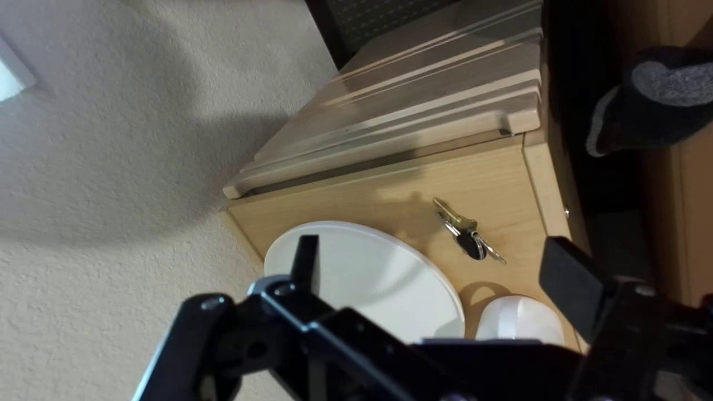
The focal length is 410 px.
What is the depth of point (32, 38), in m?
0.49
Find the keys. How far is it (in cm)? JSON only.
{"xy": [469, 234], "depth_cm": 40.0}
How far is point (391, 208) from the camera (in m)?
0.43
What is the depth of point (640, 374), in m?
0.08
